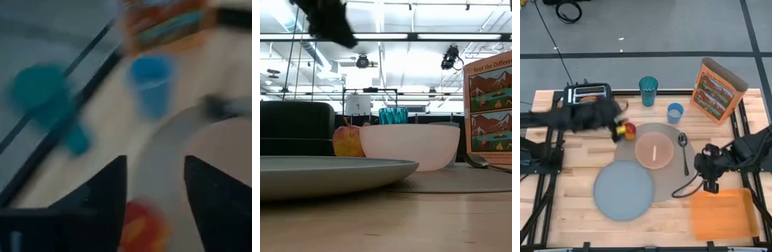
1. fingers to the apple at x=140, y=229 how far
roughly 17.3cm
